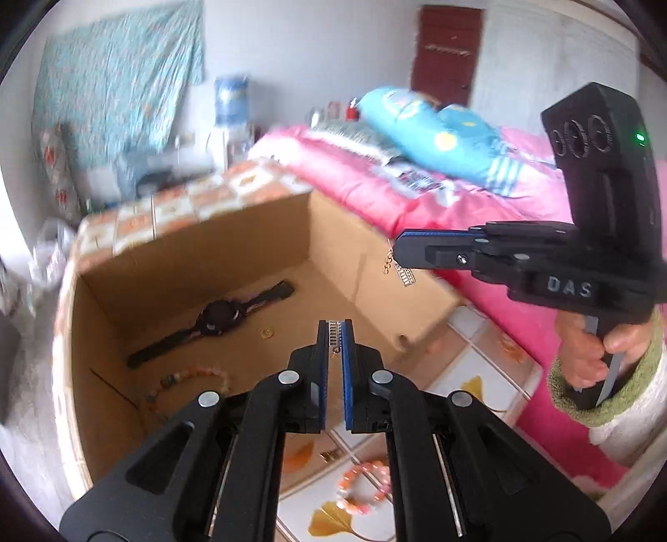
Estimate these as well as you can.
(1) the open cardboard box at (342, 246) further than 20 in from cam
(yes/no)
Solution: no
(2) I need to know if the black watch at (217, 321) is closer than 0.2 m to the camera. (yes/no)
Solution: no
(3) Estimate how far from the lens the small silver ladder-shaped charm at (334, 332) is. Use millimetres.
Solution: 113 mm
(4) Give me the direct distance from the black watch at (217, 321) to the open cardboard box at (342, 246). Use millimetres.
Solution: 167 mm
